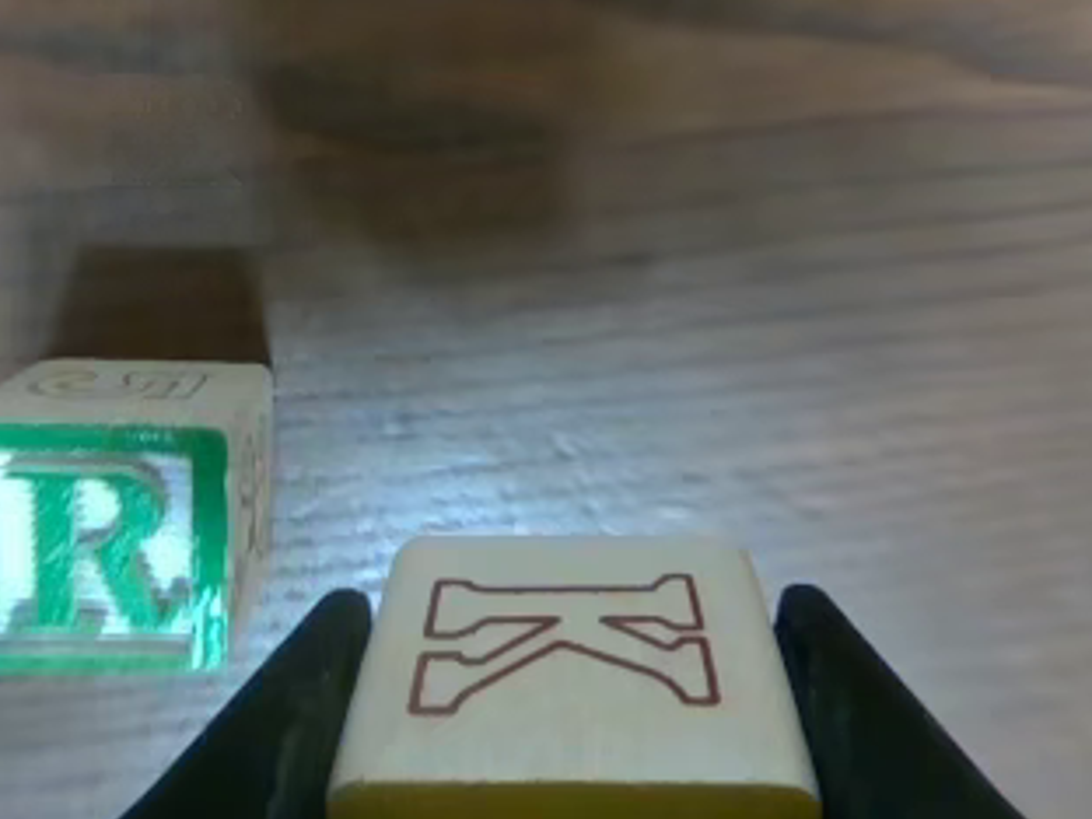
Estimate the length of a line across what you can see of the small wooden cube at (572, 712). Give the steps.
True size: about 2.8 cm
Edge pixels: (351, 712), (796, 712)
Size in the image = 796 - 351 = 445 px
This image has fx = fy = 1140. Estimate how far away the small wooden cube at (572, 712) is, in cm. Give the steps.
Depth = focal length * true size / size in the image = 1140 * 2.8 / 445 = 7.2 cm
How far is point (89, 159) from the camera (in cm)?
14.4
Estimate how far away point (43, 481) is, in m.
0.118
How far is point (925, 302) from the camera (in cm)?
15.7
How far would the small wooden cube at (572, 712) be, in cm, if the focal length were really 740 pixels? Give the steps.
Depth = focal length * true size / size in the image = 740 * 2.8 / 445 = 4.7 cm
